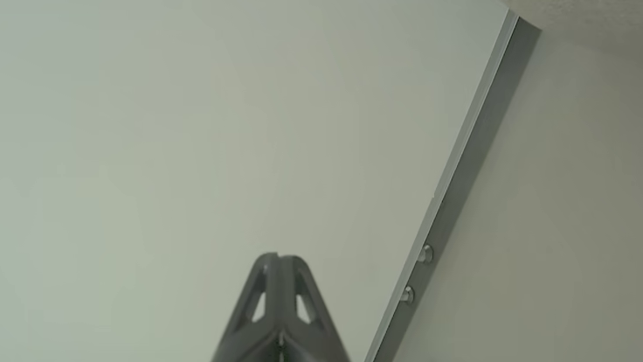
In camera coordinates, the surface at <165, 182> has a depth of 0.634 m.
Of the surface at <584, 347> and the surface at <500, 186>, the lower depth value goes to the surface at <584, 347>.
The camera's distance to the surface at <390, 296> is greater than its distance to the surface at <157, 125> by 0.229 m.
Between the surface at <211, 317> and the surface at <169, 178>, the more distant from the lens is the surface at <211, 317>.
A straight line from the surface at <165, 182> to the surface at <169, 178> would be 0.009 m long.
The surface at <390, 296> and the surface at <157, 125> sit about 0.527 m from each other.
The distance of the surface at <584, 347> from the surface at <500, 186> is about 0.273 m.
